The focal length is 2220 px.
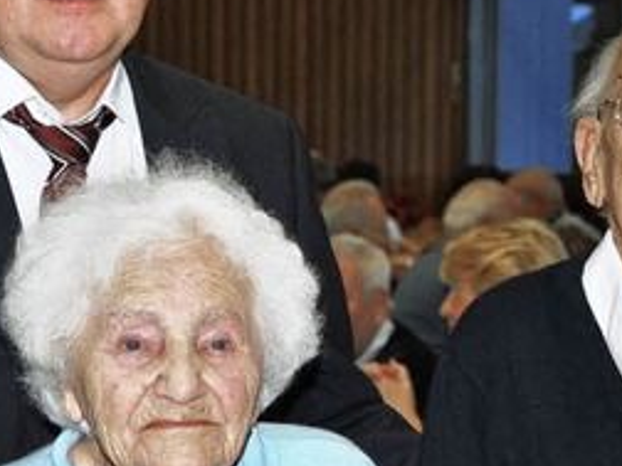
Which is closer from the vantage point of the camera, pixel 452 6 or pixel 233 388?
pixel 233 388

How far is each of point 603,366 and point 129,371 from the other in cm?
45

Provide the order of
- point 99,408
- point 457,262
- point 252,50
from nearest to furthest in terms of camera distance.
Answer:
point 99,408, point 457,262, point 252,50

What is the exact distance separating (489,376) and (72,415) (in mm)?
419

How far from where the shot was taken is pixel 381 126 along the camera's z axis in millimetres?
17116

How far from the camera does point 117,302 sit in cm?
215

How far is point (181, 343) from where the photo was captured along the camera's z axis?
2138mm

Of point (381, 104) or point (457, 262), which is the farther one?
point (381, 104)

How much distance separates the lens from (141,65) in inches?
101

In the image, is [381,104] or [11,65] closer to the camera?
[11,65]

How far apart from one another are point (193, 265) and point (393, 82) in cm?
1503

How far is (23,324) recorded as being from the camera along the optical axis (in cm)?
219

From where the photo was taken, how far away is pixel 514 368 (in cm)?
209

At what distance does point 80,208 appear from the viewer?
2.23 meters

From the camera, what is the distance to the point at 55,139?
2442 millimetres

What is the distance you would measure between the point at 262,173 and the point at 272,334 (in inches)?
14.2

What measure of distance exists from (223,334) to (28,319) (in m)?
0.20

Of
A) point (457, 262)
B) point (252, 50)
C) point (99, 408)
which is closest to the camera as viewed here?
point (99, 408)

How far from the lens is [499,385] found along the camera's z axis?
2.08 meters

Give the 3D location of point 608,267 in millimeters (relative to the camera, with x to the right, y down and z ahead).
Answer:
(288, 33, 2160)

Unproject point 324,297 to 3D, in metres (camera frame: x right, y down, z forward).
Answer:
(0.02, 0.07, 2.58)

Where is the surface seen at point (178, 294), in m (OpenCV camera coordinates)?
(-0.13, 0.06, 2.15)

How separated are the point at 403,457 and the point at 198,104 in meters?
0.47
